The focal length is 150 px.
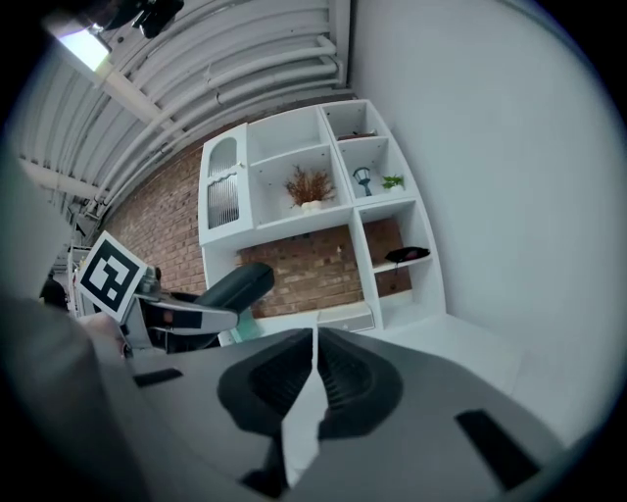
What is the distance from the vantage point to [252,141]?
0.67 meters

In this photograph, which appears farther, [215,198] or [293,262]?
[293,262]

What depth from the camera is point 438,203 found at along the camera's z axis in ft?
1.80

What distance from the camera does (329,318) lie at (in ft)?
2.01

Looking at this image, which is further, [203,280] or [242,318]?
[203,280]

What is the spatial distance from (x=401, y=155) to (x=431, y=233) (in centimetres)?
37.3

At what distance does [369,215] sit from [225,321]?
25.43 inches

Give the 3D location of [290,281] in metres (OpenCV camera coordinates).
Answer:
(-0.141, 0.174, 0.847)

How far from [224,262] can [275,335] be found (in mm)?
775

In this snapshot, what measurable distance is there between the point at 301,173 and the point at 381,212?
41.0 cm

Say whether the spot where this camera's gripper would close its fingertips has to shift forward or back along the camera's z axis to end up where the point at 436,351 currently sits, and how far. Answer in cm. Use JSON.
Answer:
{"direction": "forward", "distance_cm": 18.8}

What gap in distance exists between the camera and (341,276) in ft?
2.70

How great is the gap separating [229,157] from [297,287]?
801mm

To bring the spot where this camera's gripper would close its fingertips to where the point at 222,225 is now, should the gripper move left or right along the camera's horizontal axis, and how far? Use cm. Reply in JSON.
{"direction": "left", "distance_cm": 38.8}

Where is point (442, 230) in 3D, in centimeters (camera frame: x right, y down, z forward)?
(59.4, -9.9, 56.0)

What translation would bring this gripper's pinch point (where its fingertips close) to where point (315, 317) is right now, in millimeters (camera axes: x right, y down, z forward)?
(14, 295, 647)

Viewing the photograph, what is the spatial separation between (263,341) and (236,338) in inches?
26.59

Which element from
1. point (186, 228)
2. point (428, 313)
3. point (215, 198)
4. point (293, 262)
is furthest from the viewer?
point (186, 228)

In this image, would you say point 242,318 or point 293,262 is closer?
point 242,318

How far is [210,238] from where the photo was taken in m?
0.58

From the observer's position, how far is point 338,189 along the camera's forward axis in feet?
2.18

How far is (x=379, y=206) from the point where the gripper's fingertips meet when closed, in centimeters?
55.1

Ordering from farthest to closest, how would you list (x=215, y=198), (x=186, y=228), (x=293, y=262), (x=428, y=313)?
(x=186, y=228)
(x=293, y=262)
(x=215, y=198)
(x=428, y=313)

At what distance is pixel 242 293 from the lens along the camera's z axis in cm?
18.5

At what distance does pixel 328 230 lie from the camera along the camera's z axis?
85.3 cm

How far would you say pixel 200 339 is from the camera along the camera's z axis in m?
0.15

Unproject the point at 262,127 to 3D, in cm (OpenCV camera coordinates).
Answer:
(-29.7, -70.3, 66.7)
